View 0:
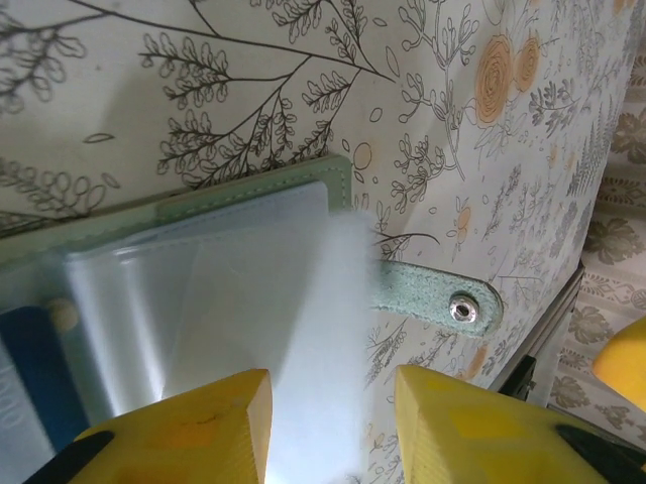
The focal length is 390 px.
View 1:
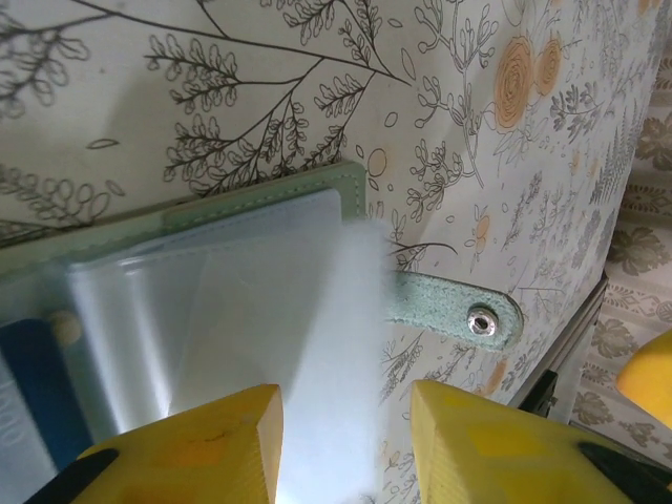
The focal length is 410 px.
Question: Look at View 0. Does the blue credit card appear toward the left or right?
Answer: left

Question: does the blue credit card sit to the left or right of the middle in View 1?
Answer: left

